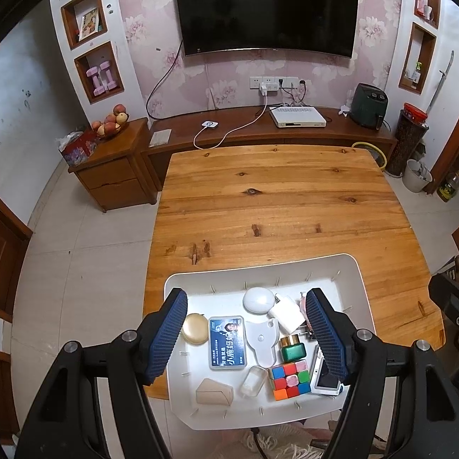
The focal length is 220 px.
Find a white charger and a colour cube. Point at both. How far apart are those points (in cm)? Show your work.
White charger: at (286, 314), depth ≈ 33.7 cm
Colour cube: at (289, 381), depth ≈ 25.6 cm
Difference in the image plane ≈ 7.9 cm
Depth difference = 33.7 - 25.6 = 8.1 cm
Total distance = √(difference in the image plane² + depth difference²) = √(7.9² + 8.1²) = 11.3 cm
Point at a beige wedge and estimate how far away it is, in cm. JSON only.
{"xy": [214, 391], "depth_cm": 29.2}
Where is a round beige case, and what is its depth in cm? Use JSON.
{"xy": [195, 328], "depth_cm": 33.1}
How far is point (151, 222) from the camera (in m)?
1.290
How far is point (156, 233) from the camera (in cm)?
46.1
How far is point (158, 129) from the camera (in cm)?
125.3
